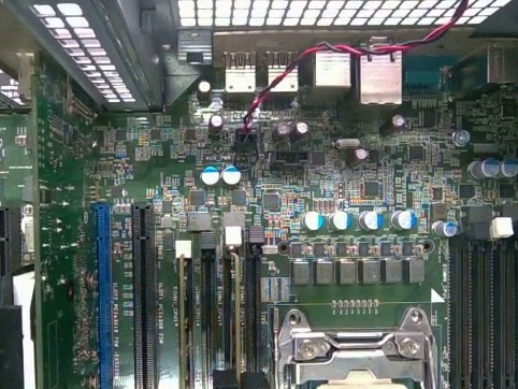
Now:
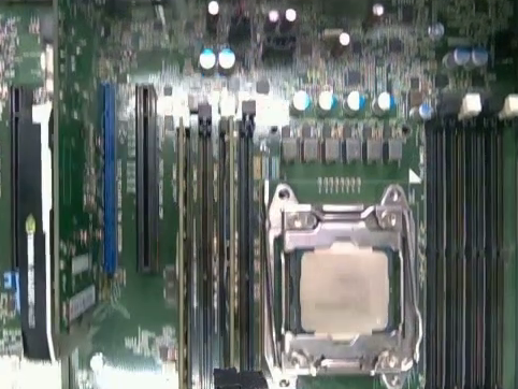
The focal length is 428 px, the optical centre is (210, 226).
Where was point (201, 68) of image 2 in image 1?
[203, 183]
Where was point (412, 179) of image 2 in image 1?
[434, 300]
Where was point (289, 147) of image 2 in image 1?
[300, 269]
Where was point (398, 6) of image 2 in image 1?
[419, 110]
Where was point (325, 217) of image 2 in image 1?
[339, 345]
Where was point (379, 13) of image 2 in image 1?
[400, 124]
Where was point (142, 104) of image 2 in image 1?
[139, 225]
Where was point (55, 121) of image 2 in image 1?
[38, 308]
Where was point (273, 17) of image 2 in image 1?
[283, 131]
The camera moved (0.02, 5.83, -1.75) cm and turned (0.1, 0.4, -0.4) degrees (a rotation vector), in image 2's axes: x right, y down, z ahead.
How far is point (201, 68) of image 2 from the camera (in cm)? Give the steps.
Same point in image 1: (203, 183)
Lens distortion: small
With the camera's turn undone = (203, 183) rotated by (-0.1, -0.4, 0.4) degrees = (200, 184)
Parallax in y = 184 − 68 = 116 px
Pixels from centre = 184 − 226 = -42 px
Depth = (focal length × move down − pixels from centre × move ahead) / parallax = (428 × 5.83 − (-42) × (-1.75)) / 116 = (2495.24 − 73.5) / 116 = 2421.74 / 116 = 20.9 cm
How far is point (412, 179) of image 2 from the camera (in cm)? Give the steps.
Same point in image 1: (434, 300)
Lens distortion: small
With the camera's turn undone = (434, 300) rotated by (-0.1, -0.4, 0.4) degrees = (430, 302)
Parallax in y = 302 − 179 = 123 px
Pixels from centre = 302 − 226 = 76 px
Depth = (focal length × move down − pixels from centre × move ahead) / parallax = (428 × 5.83 − 76 × (-1.75)) / 123 = (2495.24 − (-133)) / 123 = 2628.24 / 123 = 21.4 cm
